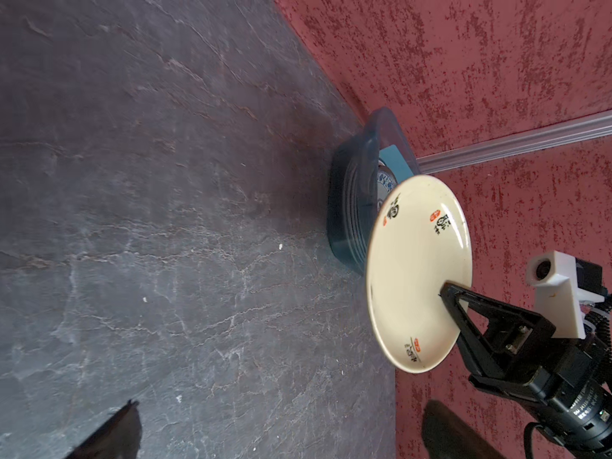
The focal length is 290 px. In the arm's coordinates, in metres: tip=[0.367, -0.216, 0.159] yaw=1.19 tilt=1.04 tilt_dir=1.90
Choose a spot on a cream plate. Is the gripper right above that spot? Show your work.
Cream plate: at (419, 252)
Going straight down, the gripper lands at: (92, 360)
Gap right in the picture: about 0.205 m
Gap up in the picture: about 0.074 m
Picture right, in the arm's axes = (cos(yaw), sin(yaw)) = (cos(1.19), sin(1.19)) = (0.372, 0.928)
Picture up, in the arm's axes = (-sin(yaw), cos(yaw)) = (-0.928, 0.372)
Move = gap right * picture right + gap up * picture up = 0.205 * (0.372, 0.928) + 0.074 * (-0.928, 0.372) = (0.008, 0.218) m
Goal = tip + move = (0.367, -0.216) + (0.008, 0.218) = (0.375, 0.002) m
Distance to move = sqrt(0.008^2 + 0.218^2) = 0.218 m
Lined up (within 0.02 m)? 0.218 >= 0.02, so no
